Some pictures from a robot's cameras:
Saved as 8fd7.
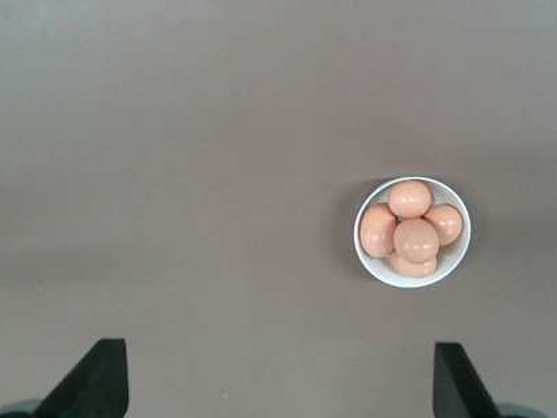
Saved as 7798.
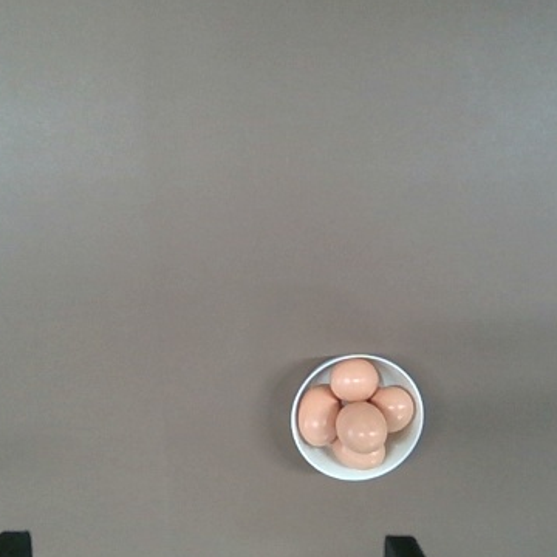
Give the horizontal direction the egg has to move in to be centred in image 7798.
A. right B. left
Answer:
B. left
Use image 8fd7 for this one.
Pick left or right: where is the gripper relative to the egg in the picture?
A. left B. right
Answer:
A. left
